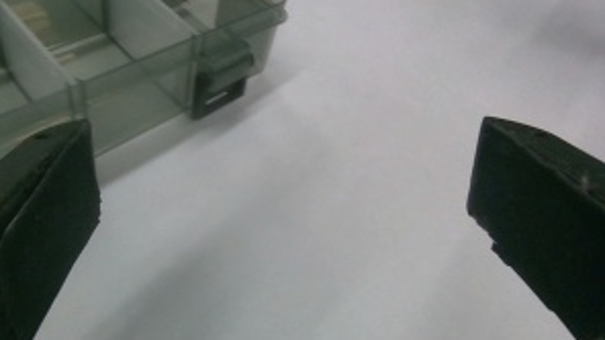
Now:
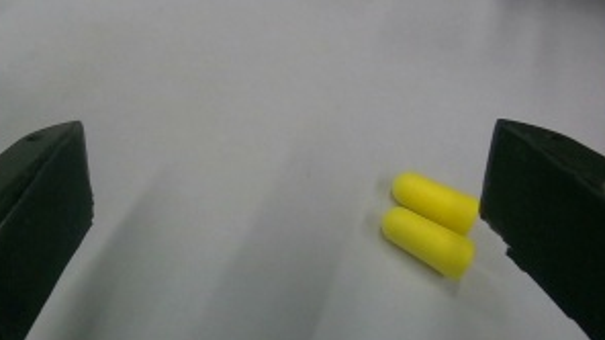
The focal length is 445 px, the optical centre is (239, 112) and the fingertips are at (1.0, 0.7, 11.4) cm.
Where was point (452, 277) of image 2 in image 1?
out of view
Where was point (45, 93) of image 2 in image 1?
[339, 138]
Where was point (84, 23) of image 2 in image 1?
[359, 90]
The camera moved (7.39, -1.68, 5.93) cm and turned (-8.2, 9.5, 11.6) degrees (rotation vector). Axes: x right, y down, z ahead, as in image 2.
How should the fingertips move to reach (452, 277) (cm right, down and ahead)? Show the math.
In image 1: out of view, so can't triangulate
Depth ≈ 13.1 cm
Right of the camera = (x - centre x) × depth / focal length = (452 - 239) × 13.1 / 445 = 6.3 cm
Down from the camera = (y - centre y) × depth / focal length = (277 - 112) × 13.1 / 445 = 4.9 cm
From the fingertips = (right, down, depth) - fingertips = (6.3, 4.9, 13.1) - (1.0, 0.7, 11.4) = (5.3, 4.2, 1.7) cm
If I closed now, would that point be between the fingertips? no
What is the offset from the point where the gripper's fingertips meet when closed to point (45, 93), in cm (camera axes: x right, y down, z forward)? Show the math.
In image 1: (339, 138)
Lens distortion: small
Without the rotation = (339, 138) rotated by (8.2, -9.5, -11.6) degrees = (261, 62)
Disparity in x = 261 - 45 = 216 px
Pixels from centre = 261 - 239 = 22 px
Depth = (focal length × move right - pixels from centre × move ahead) / disparity = (445 × 7.39 - 22 × 5.93) / 216 = (3288.55 - 130.46) / 216 = 3158.09 / 216 = 14.6 cm
Right of the camera = (x - centre x) × depth / focal length = (45 - 239) × 14.6 / 445 = -6.4 cm
Down from the camera = (y - centre y) × depth / focal length = (93 - 112) × 14.6 / 445 = -0.6 cm
From the fingertips = (right, down, depth) - fingertips = (-6.4, -0.6, 14.6) - (1.0, 0.7, 11.4) = (-7.4, -1.3, 3.2) cm
If I closed now, would that point be between the fingertips? no
